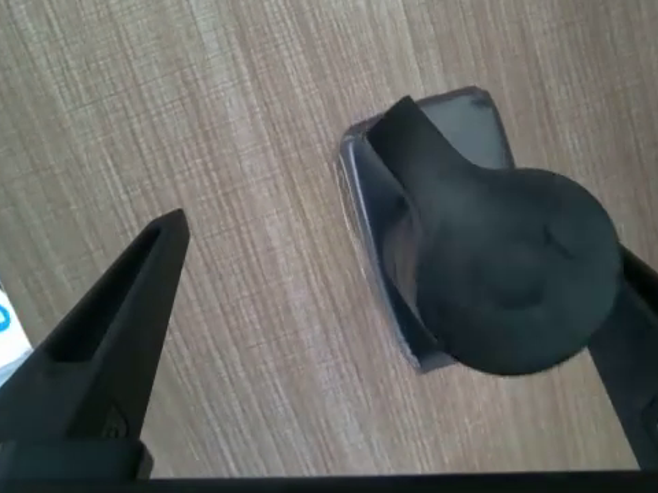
Q: Distance of point (34, 193) from camera < 30 centimetres? Write 1 for yes and 0 for no.
A: 1
Q: From this vantage point, how far off is point (610, 184)? Roughly is fine. Say it as you would aloud.
A: Eighteen centimetres
Q: depth of point (39, 138)
Roughly is fine. Say it as you would aloud.
A: Sixteen centimetres
